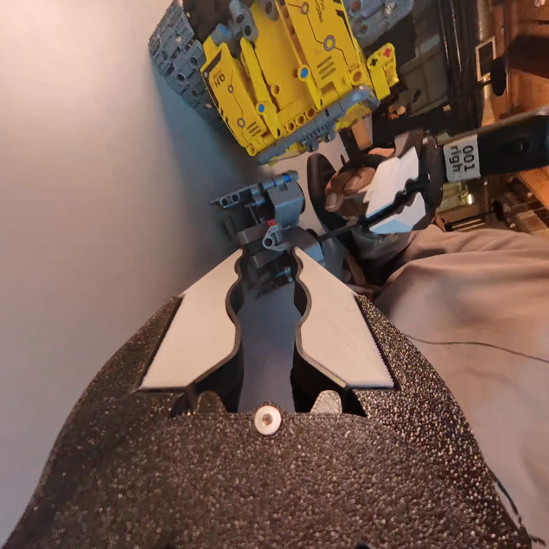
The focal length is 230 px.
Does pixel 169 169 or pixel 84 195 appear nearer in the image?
pixel 84 195

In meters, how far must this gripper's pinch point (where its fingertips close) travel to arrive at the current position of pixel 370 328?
0.086

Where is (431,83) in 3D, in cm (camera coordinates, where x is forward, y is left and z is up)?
(447.8, -304.3, 372.1)

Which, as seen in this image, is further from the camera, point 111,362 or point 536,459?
point 536,459

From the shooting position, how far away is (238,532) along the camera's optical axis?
0.038 meters

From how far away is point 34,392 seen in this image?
86mm

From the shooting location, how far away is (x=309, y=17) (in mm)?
116

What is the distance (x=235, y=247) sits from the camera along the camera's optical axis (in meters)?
0.191

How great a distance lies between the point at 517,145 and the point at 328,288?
0.234 m

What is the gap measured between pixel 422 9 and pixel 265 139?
6528 millimetres

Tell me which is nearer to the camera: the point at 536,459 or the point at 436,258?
the point at 536,459

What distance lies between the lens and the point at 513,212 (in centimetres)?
471.7

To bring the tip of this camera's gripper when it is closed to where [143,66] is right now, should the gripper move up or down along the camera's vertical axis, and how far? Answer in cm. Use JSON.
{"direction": "up", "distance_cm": 12.7}

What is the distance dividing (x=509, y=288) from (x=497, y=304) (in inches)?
1.17

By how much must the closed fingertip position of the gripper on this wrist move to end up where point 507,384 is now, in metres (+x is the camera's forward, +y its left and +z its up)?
(0.057, -0.212, -0.115)

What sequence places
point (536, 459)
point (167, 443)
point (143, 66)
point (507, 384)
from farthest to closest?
1. point (507, 384)
2. point (536, 459)
3. point (143, 66)
4. point (167, 443)

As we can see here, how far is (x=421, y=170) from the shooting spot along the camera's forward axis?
0.221 metres

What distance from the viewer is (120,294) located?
0.380 feet

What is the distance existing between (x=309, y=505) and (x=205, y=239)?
6.06 inches

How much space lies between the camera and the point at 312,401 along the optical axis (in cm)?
20.0

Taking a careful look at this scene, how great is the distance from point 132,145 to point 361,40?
0.155 m

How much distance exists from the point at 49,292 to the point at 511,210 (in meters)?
6.950

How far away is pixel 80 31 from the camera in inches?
5.05

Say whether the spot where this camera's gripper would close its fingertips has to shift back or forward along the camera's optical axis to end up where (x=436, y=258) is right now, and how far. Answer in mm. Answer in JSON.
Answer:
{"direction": "forward", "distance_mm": 181}

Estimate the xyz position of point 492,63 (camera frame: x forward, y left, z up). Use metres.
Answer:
(3.275, -3.096, 3.002)

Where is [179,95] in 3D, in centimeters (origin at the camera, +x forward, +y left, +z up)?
(17.8, 7.4, 13.9)

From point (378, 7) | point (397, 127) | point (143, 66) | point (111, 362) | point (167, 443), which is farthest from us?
point (397, 127)
